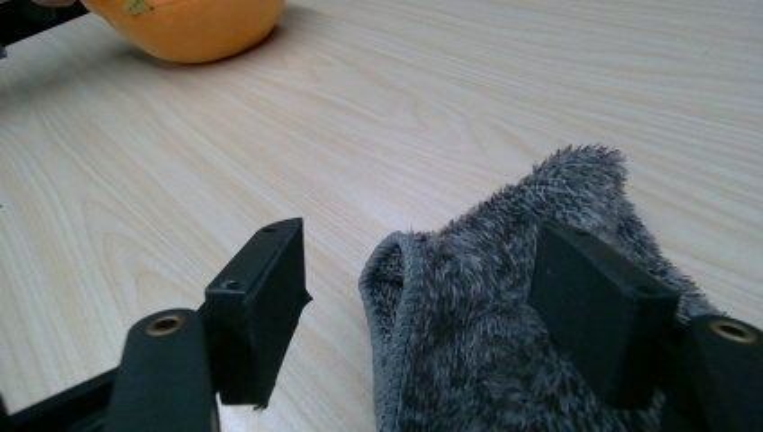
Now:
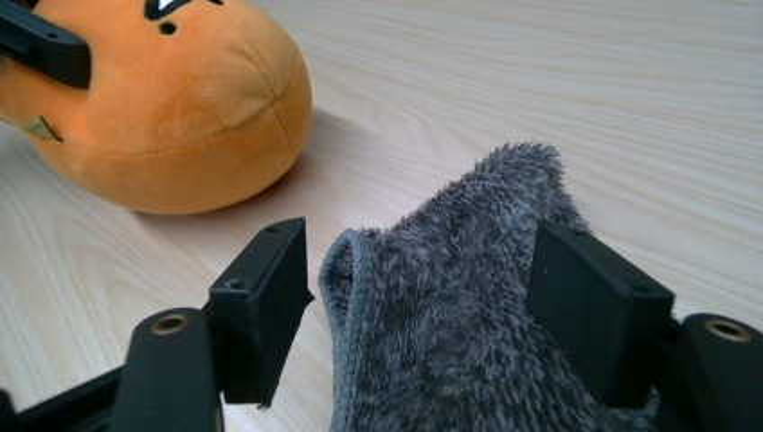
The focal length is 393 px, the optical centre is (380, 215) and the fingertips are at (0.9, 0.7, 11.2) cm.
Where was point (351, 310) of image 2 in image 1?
[400, 320]
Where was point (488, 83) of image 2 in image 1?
[535, 79]
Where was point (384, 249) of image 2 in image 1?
[436, 255]
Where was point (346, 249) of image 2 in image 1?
[392, 252]
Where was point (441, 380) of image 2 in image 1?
[503, 405]
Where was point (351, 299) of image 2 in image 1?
[400, 308]
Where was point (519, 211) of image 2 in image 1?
[589, 222]
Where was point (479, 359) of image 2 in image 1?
[551, 387]
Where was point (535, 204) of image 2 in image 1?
[605, 214]
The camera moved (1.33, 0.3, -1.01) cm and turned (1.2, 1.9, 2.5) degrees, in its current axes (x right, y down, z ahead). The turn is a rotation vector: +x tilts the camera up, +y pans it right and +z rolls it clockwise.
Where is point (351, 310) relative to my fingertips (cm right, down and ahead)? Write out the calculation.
Same point in image 1: (400, 320)
Lens distortion: small
With the camera's turn undone = (400, 320) rotated by (-1.2, -1.9, -2.5) degrees = (392, 328)
Shift in x = 392 - 351 = 41 px
Pixels from centre = 392 - 380 = 12 px
Depth = (focal length * move right - pixels from centre * move ahead) / shift = (393 * 1.33 - 12 * (-1.01)) / 41 = (522.69 - (-12.12)) / 41 = 534.81 / 41 = 13.0 cm
Right of the camera = (x - centre x) * depth / focal length = (351 - 380) * 13.0 / 393 = -1.0 cm
Down from the camera = (y - centre y) * depth / focal length = (310 - 215) * 13.0 / 393 = 3.1 cm
From the fingertips = (right, down, depth) - fingertips = (-1.0, 3.1, 13.0) - (0.9, 0.7, 11.2) = (-1.9, 2.4, 1.8) cm
Between the fingers? no
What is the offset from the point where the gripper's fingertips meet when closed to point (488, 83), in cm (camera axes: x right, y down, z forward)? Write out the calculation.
Same point in image 1: (535, 79)
Lens distortion: small
With the camera's turn undone = (535, 79) rotated by (-1.2, -1.9, -2.5) degrees = (513, 84)
Shift in x = 513 - 488 = 25 px
Pixels from centre = 513 - 380 = 133 px
Depth = (focal length * move right - pixels from centre * move ahead) / shift = (393 * 1.33 - 133 * (-1.01)) / 25 = (522.69 - (-134.33)) / 25 = 657.02 / 25 = 26.3 cm
Right of the camera = (x - centre x) * depth / focal length = (488 - 380) * 26.3 / 393 = 7.2 cm
Down from the camera = (y - centre y) * depth / focal length = (83 - 215) * 26.3 / 393 = -8.8 cm
From the fingertips = (right, down, depth) - fingertips = (7.2, -8.8, 26.3) - (0.9, 0.7, 11.2) = (6.3, -9.5, 15.1) cm
Between the fingers? no
